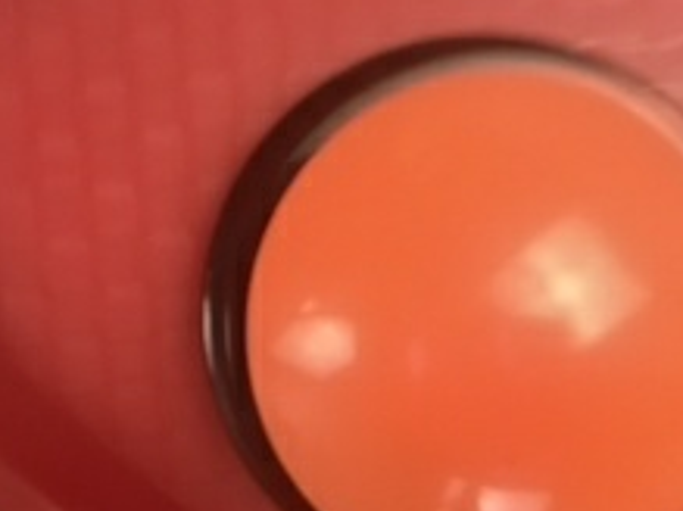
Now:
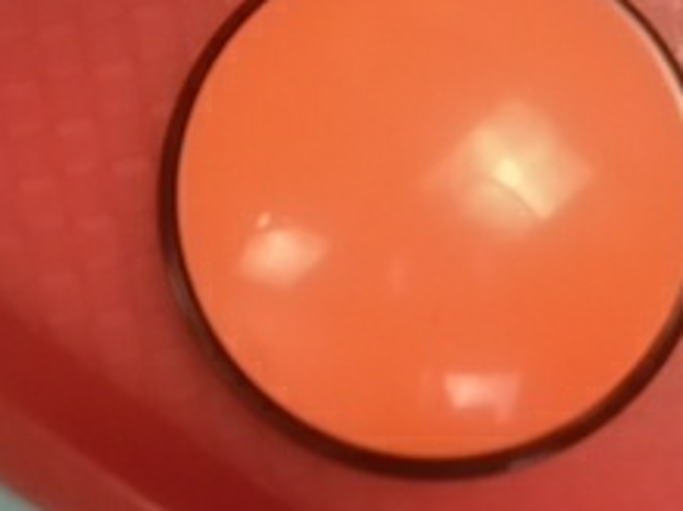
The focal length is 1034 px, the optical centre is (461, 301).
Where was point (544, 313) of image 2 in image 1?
[604, 450]
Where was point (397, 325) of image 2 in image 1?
[457, 450]
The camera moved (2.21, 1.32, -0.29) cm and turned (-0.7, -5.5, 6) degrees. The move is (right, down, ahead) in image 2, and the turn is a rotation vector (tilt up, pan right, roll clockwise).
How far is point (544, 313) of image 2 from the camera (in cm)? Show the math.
In image 1: (604, 450)
Lens distortion: small
With the camera's turn undone = (604, 450) rotated by (0.7, 5.5, -6) degrees = (721, 419)
Parallax in x = 721 - 544 = 177 px
Pixels from centre = 721 - 461 = 260 px
Depth = (focal length * move right - pixels from centre * move ahead) / parallax = (1034 * 2.21 - 260 * (-0.29)) / 177 = (2285.14 - (-75.4)) / 177 = 2360.54 / 177 = 13.3 cm
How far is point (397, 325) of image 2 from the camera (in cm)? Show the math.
In image 1: (457, 450)
Lens distortion: small
With the camera's turn undone = (457, 450) rotated by (0.7, 5.5, -6) degrees = (571, 432)
Parallax in x = 571 - 397 = 174 px
Pixels from centre = 571 - 461 = 110 px
Depth = (focal length * move right - pixels from centre * move ahead) / parallax = (1034 * 2.21 - 110 * (-0.29)) / 174 = (2285.14 - (-31.9)) / 174 = 2317.04 / 174 = 13.3 cm
